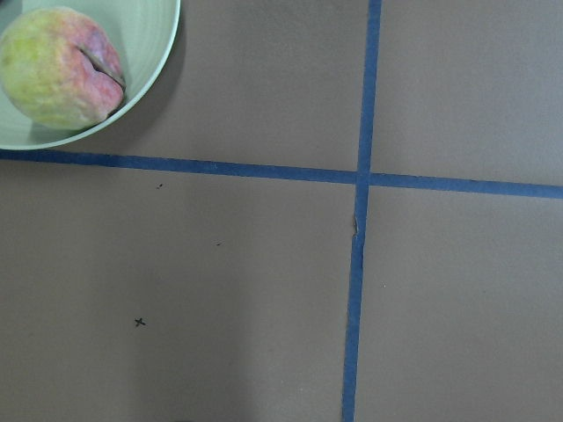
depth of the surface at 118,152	0.320 metres
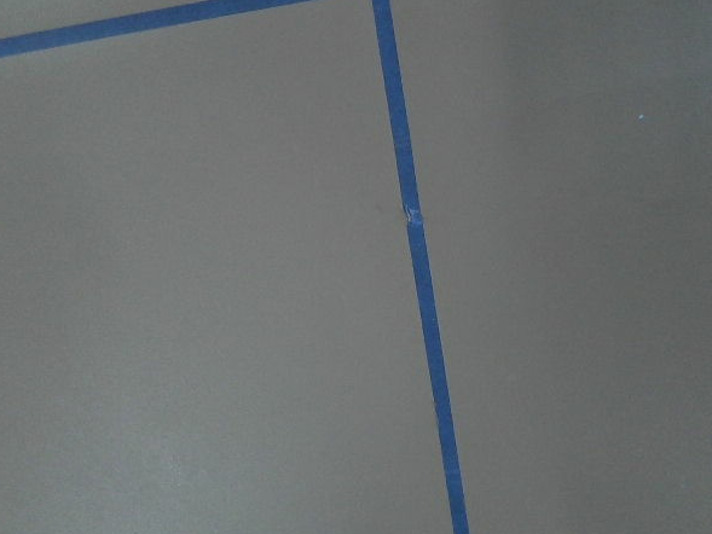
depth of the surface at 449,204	0.335 metres
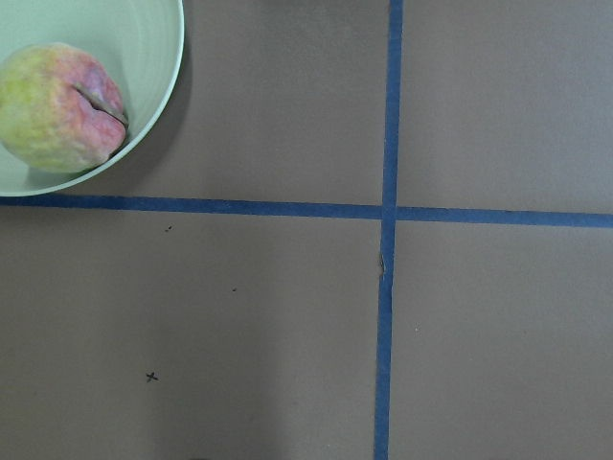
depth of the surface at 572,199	0.324 metres
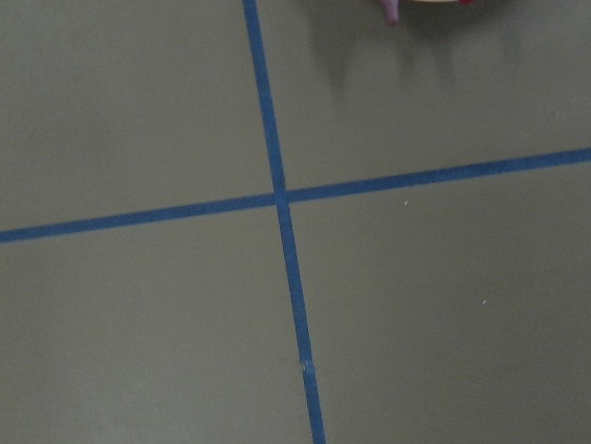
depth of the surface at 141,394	0.395 metres
